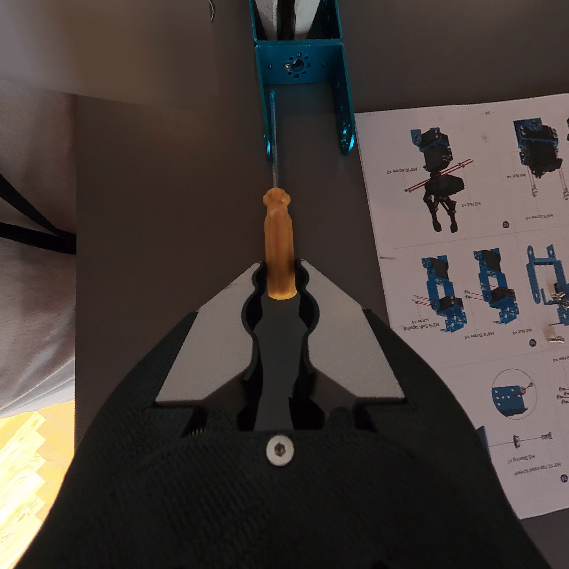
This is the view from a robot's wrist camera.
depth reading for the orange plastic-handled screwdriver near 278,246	14.1 centimeters.
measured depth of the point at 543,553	15.2 centimeters.
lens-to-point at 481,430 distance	15.7 centimeters.
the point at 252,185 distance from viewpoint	16.2 centimeters.
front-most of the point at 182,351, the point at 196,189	The point at 182,351.
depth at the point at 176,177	15.9 centimeters.
